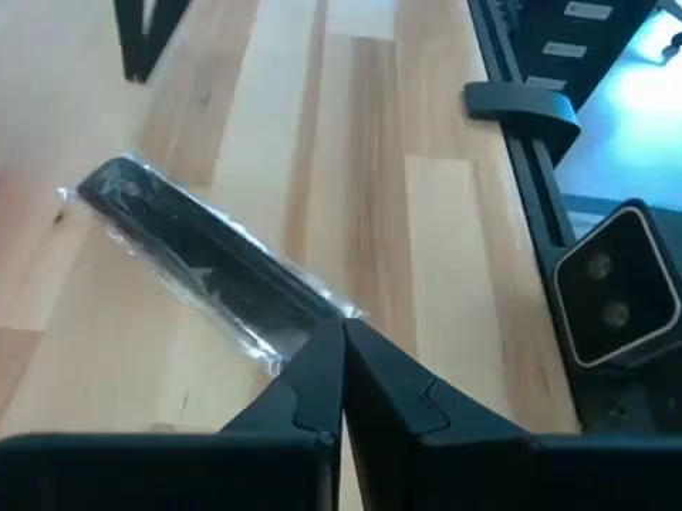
### Could you check which is nearer to the camera, the spot at x=202, y=274 or the spot at x=398, y=40?
1: the spot at x=202, y=274 2: the spot at x=398, y=40
1

### Could you check which is nearer to the camera, the spot at x=132, y=30 or the spot at x=456, y=88?
1: the spot at x=132, y=30 2: the spot at x=456, y=88
1

### Could you check which is nearer to the camera, the spot at x=675, y=70 or the spot at x=155, y=342?
1: the spot at x=155, y=342 2: the spot at x=675, y=70
1

### The spot at x=668, y=260 is how far from the camera?
1: 6.9 cm 2: 13.7 cm
2

### Next, the distance between the spot at x=132, y=30 and the spot at x=398, y=40.
1: 4.6 cm 2: 2.4 cm 3: 8.9 cm 4: 17.2 cm
4

